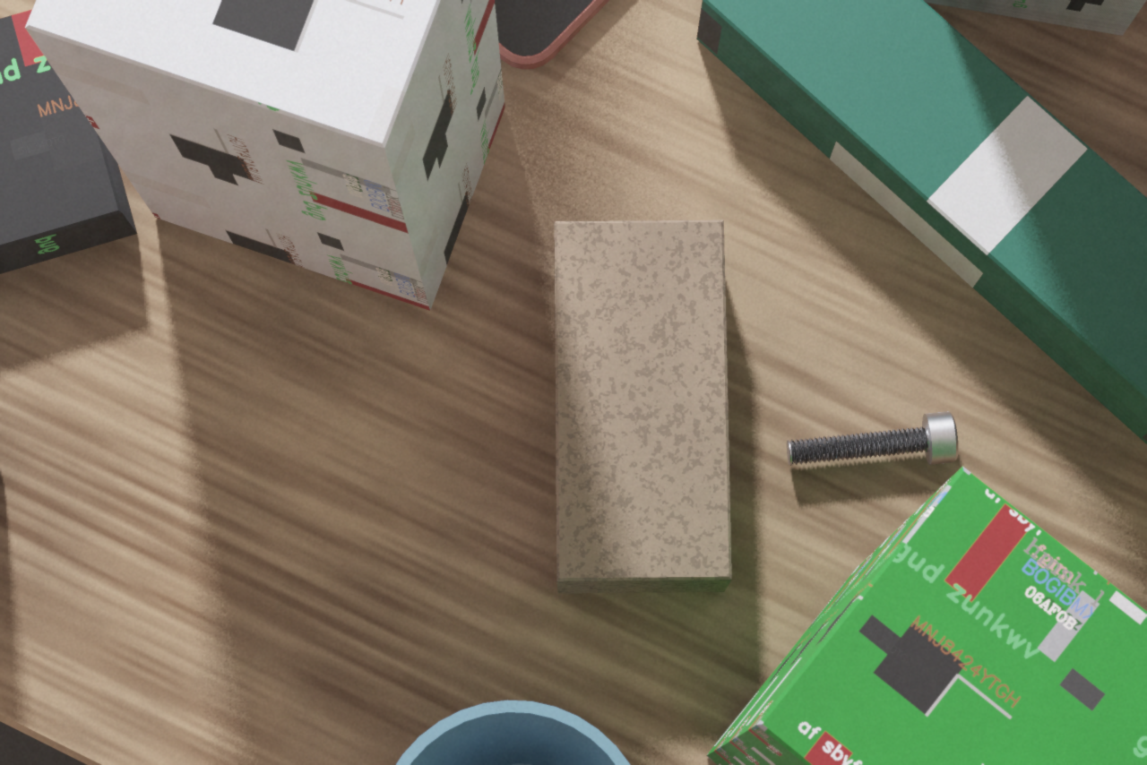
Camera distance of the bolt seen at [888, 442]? 67.5 cm
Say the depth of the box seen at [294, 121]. 53.4 cm
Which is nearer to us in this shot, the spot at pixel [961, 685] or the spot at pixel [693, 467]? the spot at pixel [961, 685]
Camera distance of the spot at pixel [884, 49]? 67.3 cm
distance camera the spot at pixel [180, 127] 57.8 cm
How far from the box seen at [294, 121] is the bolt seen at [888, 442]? 22.6 cm
